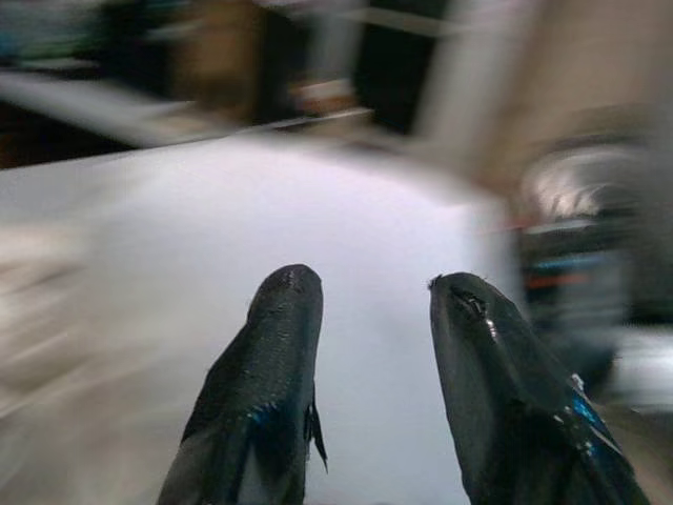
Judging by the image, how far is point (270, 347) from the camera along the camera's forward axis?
67 mm

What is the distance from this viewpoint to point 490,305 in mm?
75

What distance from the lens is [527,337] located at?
6.5 centimetres

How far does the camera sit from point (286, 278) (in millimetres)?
88

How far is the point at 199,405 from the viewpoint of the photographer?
0.063 metres
